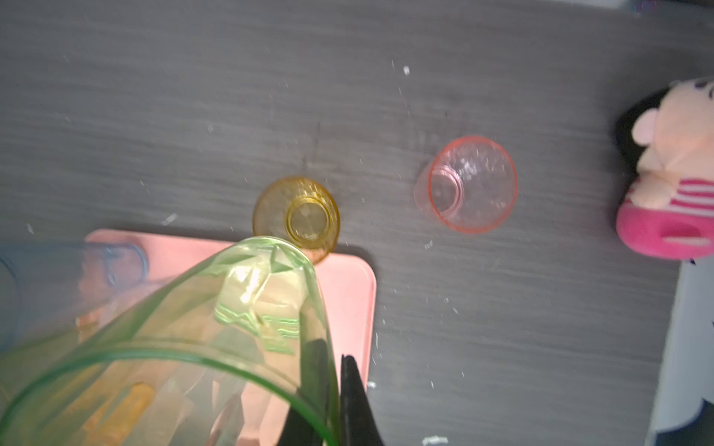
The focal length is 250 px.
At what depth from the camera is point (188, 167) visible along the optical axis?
1.068 ft

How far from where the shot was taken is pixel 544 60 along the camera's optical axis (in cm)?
31.6

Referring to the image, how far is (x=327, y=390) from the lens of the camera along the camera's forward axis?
7.3 centimetres

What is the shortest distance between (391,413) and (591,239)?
0.340m

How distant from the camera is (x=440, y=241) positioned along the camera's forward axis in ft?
1.070

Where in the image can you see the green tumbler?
(231, 309)

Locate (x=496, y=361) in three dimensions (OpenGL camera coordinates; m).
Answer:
(0.204, -0.170, -0.331)

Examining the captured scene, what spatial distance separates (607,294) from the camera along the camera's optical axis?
326 mm

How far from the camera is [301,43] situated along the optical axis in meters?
0.318

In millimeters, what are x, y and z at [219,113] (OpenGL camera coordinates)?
(-159, 134, -322)

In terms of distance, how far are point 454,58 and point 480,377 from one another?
39.1 centimetres

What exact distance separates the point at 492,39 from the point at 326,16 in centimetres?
21.2

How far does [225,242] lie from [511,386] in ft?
1.373

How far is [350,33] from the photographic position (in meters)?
0.316

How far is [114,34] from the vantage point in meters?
0.319
